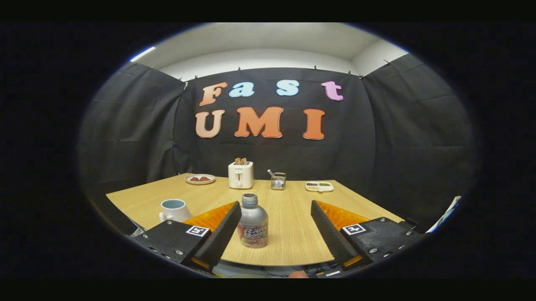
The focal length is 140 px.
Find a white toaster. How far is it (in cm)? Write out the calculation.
Pixel: (240, 174)
Opposite edges: (228, 175), (253, 174)
Span in the image = √((253 − 228)² + (175 − 174)²) = 25 px
Real span ≈ 15.4 cm
Depth = focal length × real span / span in the image = 140 × 15.4 / 25 = 86.2 cm
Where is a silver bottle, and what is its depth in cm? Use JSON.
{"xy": [252, 221], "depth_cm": 23.3}
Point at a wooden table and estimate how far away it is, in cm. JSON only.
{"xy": [289, 226], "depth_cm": 37.7}
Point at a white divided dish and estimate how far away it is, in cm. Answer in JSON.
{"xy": [319, 186], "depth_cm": 77.6}
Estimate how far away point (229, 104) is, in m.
1.073
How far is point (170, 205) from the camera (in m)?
0.292
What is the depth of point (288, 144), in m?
1.012
